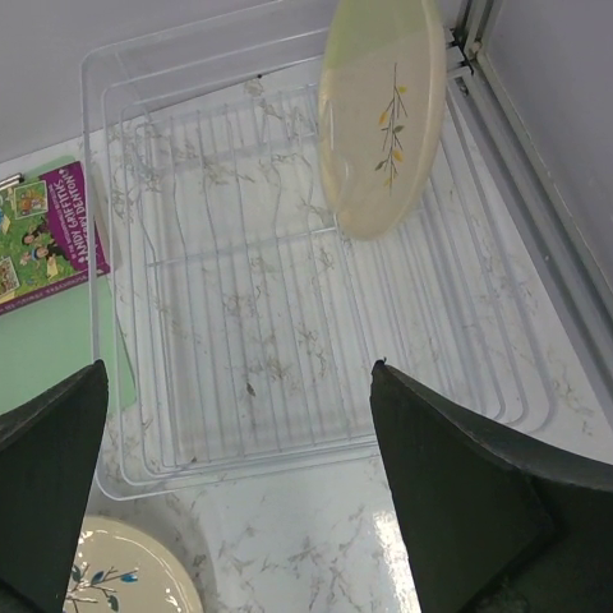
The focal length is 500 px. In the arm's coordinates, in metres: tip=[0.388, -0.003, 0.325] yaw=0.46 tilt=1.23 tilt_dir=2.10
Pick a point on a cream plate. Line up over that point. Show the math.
Cream plate: at (123, 571)
Where the gripper would land: (309, 451)
Gap right in the picture ≈ -0.166 m
Gap up in the picture ≈ -0.096 m
Picture right, in the arm's axes = (cos(yaw), sin(yaw)) = (cos(0.46), sin(0.46)) = (0.896, 0.444)
Picture up, in the arm's axes = (-sin(yaw), cos(yaw)) = (-0.444, 0.896)
Move = gap right · picture right + gap up · picture up = -0.166 · (0.896, 0.444) + (-0.096) · (-0.444, 0.896) = (-0.106, -0.160) m
New position = tip + move = (0.388, -0.003) + (-0.106, -0.160) = (0.282, -0.163) m
Length of the move = √((-0.106)² + (-0.160)²) = 0.192 m
Lined up already (within 0.02 m)? 0.192 ≥ 0.02, so no
